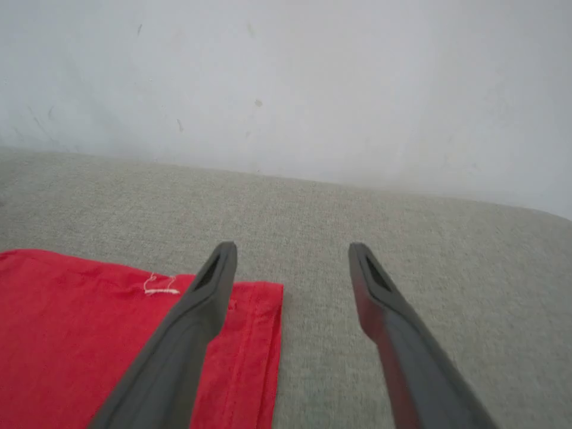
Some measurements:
Prompt: Can you see whether the point at (x=9, y=90) or the point at (x=249, y=410) is farther from the camera?
Response: point at (x=9, y=90)

Prompt: From the camera, how far is the point at (x=306, y=54) in inches? Round it. Just the number.
Response: 14

Prompt: What's the depth to the point at (x=395, y=142) in inches? Round it. Just the number.
Response: 17

Prompt: Can you tell how far the point at (x=183, y=337) is from the camera in inches? Round it. Just the number.
Response: 3

Prompt: Please determine how far apart the point at (x=183, y=337) and the point at (x=306, y=54) are. Give it in inches. Round it. Just the number.
Response: 15

Prompt: Tell me how far into the scene the point at (x=434, y=180) sits, measured from the camera. Give it in inches. Round it. Just the number.
Response: 18

